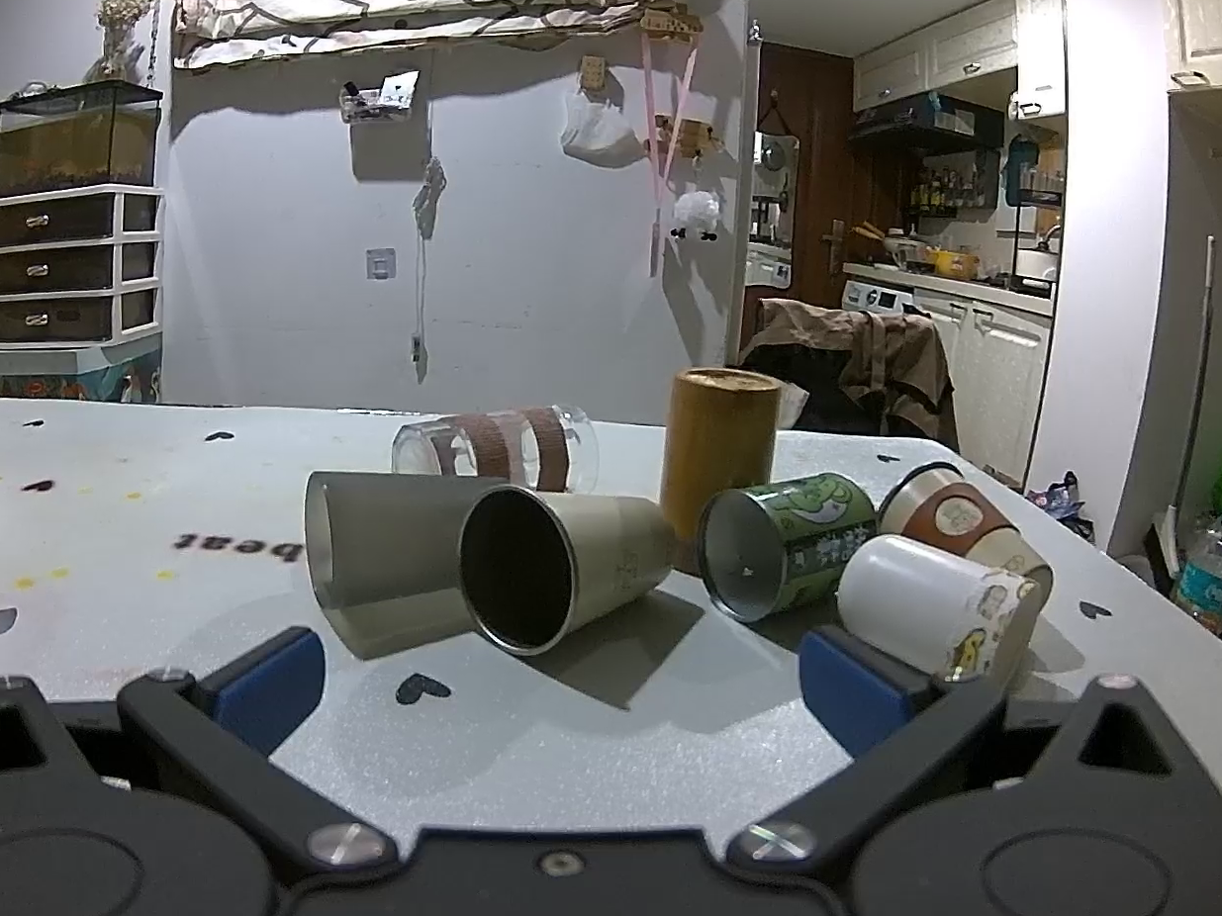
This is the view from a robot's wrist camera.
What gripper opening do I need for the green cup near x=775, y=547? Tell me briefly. Probably around 6.7 centimetres.
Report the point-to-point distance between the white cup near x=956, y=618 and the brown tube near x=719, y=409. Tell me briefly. Best guess: 18.2 centimetres.
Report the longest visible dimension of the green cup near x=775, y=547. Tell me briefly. 10.5 centimetres, roughly.
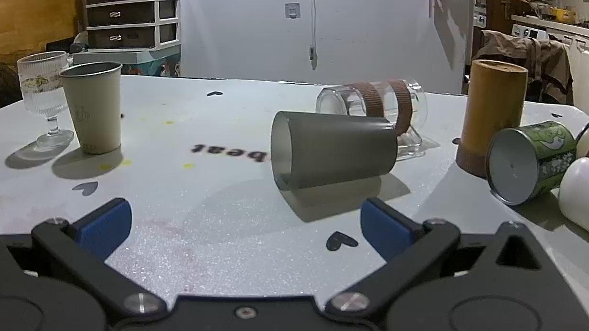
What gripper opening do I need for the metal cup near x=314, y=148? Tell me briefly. Probably around 6.2 centimetres.
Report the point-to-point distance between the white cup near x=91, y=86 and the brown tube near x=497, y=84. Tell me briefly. Best guess: 44.0 centimetres.
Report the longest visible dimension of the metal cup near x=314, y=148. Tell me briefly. 12.4 centimetres, roughly.
